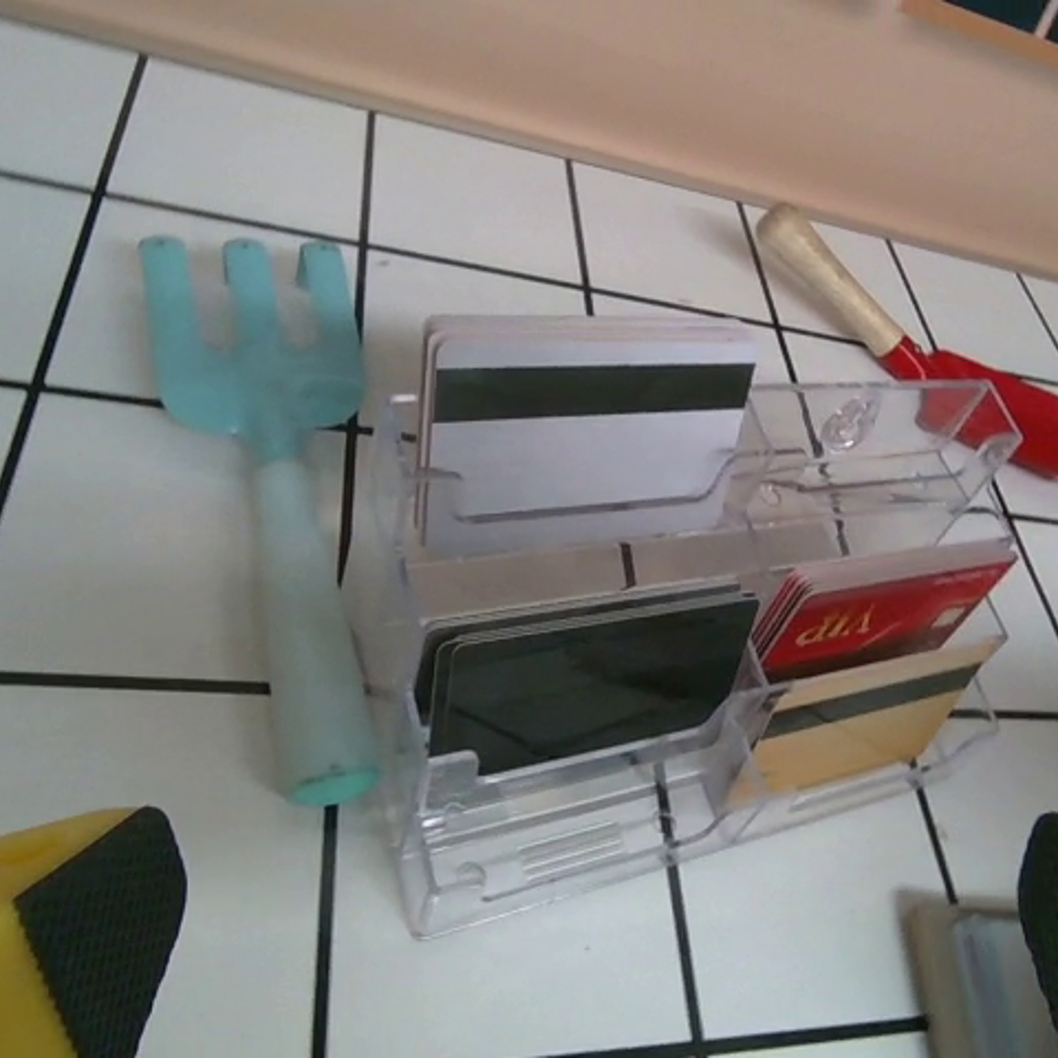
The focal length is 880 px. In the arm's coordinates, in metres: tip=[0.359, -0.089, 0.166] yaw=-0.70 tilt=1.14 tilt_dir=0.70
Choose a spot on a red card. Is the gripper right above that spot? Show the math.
Red card: at (891, 609)
Going straight down, the gripper lands at: (379, 1037)
Offset right in the picture ≈ 0.125 m
Offset up in the picture ≈ 0.109 m
Picture right, in the arm's axes = (cos(yaw), sin(yaw)) = (cos(-0.70), sin(-0.70)) = (0.765, -0.644)
Picture up, in the arm's axes = (-sin(yaw), cos(yaw)) = (0.644, 0.765)
Move = offset right × picture right + offset up × picture up = 0.125 × (0.765, -0.644) + 0.109 × (0.644, 0.765) = (0.166, 0.003) m
Goal = tip + move = (0.359, -0.089) + (0.166, 0.003) = (0.525, -0.086) m
Length of the move = √(0.166² + 0.003²) = 0.166 m
Lined up (within 0.02 m)? 0.166 ≥ 0.02, so no
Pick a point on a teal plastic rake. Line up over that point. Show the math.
Teal plastic rake: at (298, 554)
Going straight down, the gripper lands at: (379, 1037)
Offset right in the picture ≈ -0.044 m
Offset up in the picture ≈ 0.120 m
Picture right, in the arm's axes = (cos(yaw), sin(yaw)) = (cos(-0.70), sin(-0.70)) = (0.765, -0.644)
Picture up, in the arm's axes = (-sin(yaw), cos(yaw)) = (0.644, 0.765)
Move = offset right × picture right + offset up × picture up = -0.044 × (0.765, -0.644) + 0.120 × (0.644, 0.765) = (0.044, 0.120) m
Goal = tip + move = (0.359, -0.089) + (0.044, 0.120) = (0.403, 0.031) m
Length of the move = √(0.044² + 0.120²) = 0.128 m
Lined up before moving (within 0.02 m)? 0.128 ≥ 0.02, so no
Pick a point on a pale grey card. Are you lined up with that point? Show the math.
Pale grey card: at (583, 428)
Going straight down, the gripper lands at: (379, 1037)
Offset right in the picture ≈ 0.016 m
Offset up in the picture ≈ 0.117 m
Picture right, in the arm's axes = (cos(yaw), sin(yaw)) = (cos(-0.70), sin(-0.70)) = (0.765, -0.644)
Picture up, in the arm's axes = (-sin(yaw), cos(yaw)) = (0.644, 0.765)
Move = offset right × picture right + offset up × picture up = 0.016 × (0.765, -0.644) + 0.117 × (0.644, 0.765) = (0.088, 0.079) m
Goal = tip + move = (0.359, -0.089) + (0.088, 0.079) = (0.447, -0.010) m
Length of the move = √(0.088² + 0.079²) = 0.118 m
Lined up (within 0.02 m)? 0.118 ≥ 0.02, so no
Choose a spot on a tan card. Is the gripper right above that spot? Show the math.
Tan card: at (858, 717)
Going straight down, the gripper lands at: (379, 1037)
Offset right in the picture ≈ 0.127 m
Offset up in the picture ≈ 0.086 m
Picture right, in the arm's axes = (cos(yaw), sin(yaw)) = (cos(-0.70), sin(-0.70)) = (0.765, -0.644)
Picture up, in the arm's axes = (-sin(yaw), cos(yaw)) = (0.644, 0.765)
Move = offset right × picture right + offset up × picture up = 0.127 × (0.765, -0.644) + 0.086 × (0.644, 0.765) = (0.153, -0.016) m
Goal = tip + move = (0.359, -0.089) + (0.153, -0.016) = (0.512, -0.105) m
Length of the move = √(0.153² + (-0.016)²) = 0.154 m
Lined up (within 0.02 m)? 0.154 ≥ 0.02, so no
